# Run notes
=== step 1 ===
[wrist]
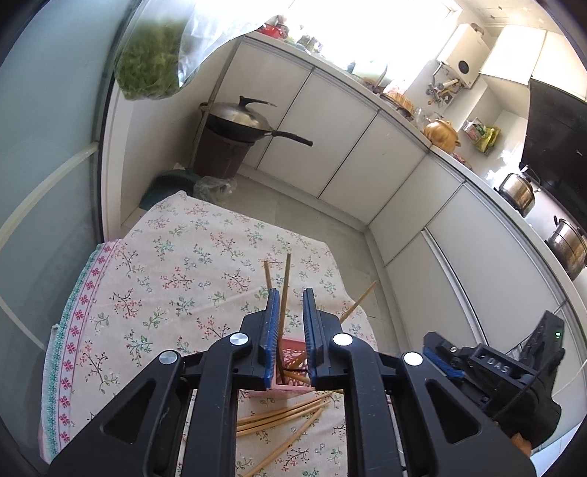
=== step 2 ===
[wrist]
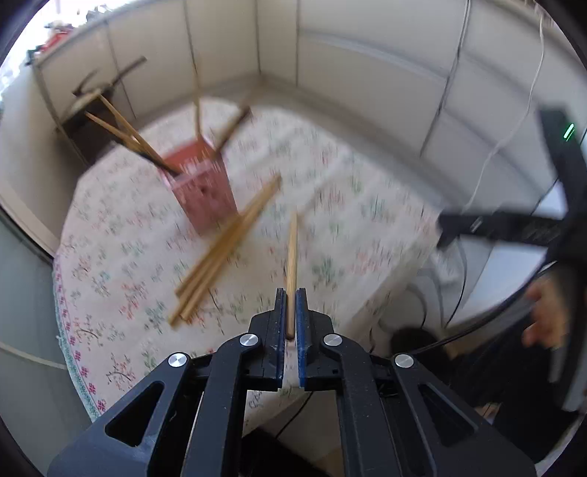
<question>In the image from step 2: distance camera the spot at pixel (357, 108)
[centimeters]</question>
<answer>81.9cm or so.</answer>
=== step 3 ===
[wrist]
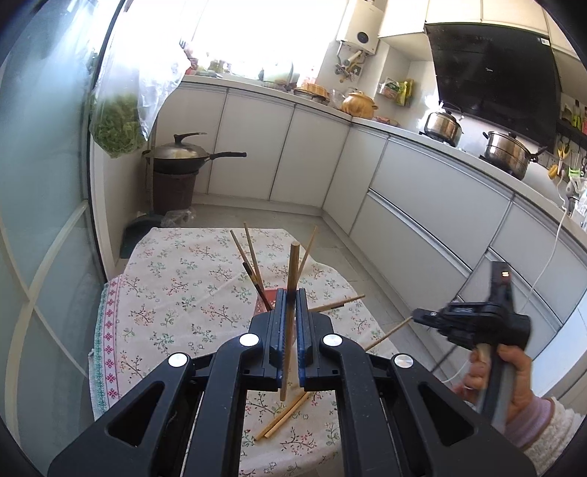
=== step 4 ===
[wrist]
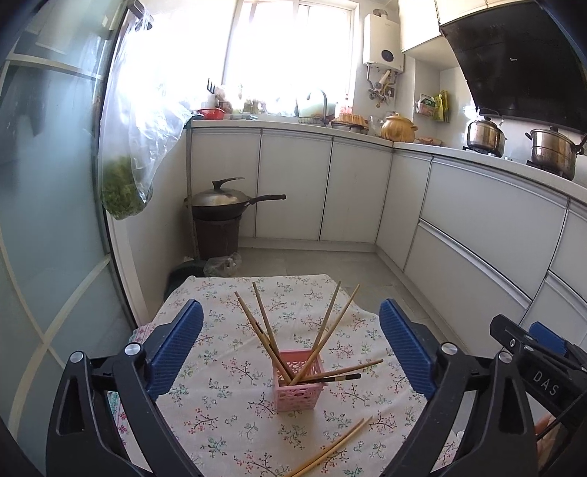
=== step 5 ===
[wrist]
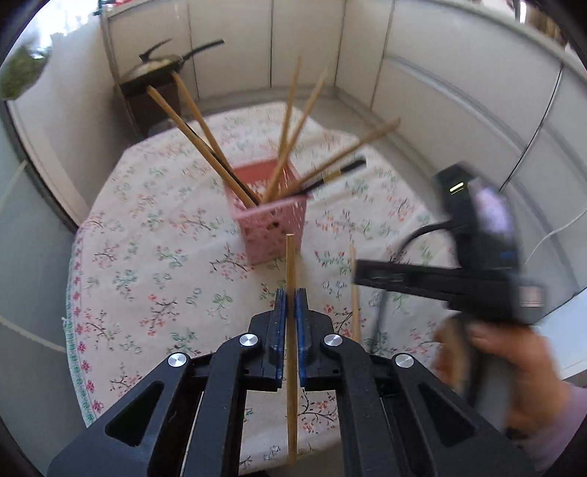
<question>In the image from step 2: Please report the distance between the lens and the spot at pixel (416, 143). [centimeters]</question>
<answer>Maybe 69.0cm.</answer>
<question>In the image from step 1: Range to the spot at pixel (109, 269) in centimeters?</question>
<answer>Somewhere near 30.0cm.</answer>
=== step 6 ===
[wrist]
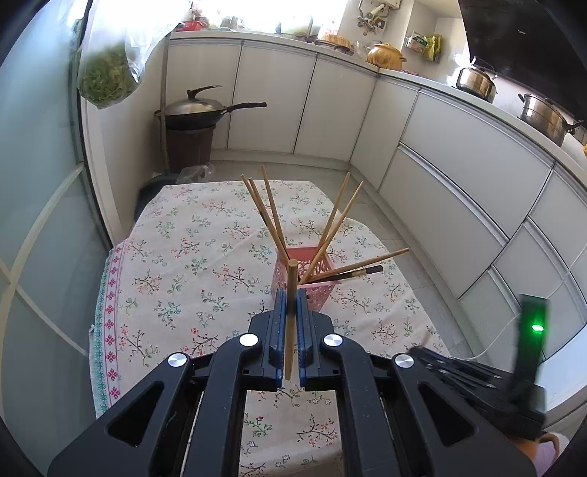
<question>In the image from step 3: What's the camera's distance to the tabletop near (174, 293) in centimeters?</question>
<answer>Close to 44.1cm.</answer>
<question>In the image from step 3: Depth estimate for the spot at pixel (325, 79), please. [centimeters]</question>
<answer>That's 161.0cm.</answer>
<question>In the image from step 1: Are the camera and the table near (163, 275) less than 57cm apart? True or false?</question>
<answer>True</answer>
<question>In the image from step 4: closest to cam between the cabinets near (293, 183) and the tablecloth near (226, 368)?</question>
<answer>Should be the tablecloth.</answer>
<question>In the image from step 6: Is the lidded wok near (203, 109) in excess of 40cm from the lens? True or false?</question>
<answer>True</answer>
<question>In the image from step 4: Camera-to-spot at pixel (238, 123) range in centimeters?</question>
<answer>About 111.2cm.</answer>
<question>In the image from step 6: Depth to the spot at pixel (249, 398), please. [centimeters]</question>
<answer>About 25.0cm.</answer>
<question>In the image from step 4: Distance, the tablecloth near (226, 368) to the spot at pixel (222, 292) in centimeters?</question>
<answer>Best guess: 25.1cm.</answer>
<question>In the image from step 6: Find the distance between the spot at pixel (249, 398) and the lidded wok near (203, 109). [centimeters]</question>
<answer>Somewhere around 99.9cm.</answer>
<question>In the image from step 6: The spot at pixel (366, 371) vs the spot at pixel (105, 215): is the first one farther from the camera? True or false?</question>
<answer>False</answer>
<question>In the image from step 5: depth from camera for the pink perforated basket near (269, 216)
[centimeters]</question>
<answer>Looks like 21.6cm.</answer>
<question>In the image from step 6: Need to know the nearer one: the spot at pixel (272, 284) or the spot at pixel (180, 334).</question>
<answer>The spot at pixel (180, 334) is closer.</answer>
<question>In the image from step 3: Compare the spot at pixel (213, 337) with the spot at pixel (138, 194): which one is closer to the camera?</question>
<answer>Looks like the spot at pixel (213, 337).</answer>
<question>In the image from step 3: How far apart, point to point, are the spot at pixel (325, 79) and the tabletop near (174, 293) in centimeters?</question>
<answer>Somewhere around 196.7cm.</answer>
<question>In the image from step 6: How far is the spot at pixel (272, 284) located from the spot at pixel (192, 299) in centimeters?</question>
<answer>My estimate is 14.1cm.</answer>
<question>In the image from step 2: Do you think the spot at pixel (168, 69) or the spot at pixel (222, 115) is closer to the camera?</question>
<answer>The spot at pixel (222, 115) is the nearer one.</answer>
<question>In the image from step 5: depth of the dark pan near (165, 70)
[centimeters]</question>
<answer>Roughly 59.9cm from the viewpoint.</answer>
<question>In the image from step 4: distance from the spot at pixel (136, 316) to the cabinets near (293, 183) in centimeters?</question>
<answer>Best guess: 106.8cm.</answer>
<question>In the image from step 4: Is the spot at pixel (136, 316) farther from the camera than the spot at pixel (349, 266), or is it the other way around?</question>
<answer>The spot at pixel (349, 266) sits farther back.</answer>
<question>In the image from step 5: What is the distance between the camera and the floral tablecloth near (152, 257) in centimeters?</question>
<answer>27.7cm.</answer>
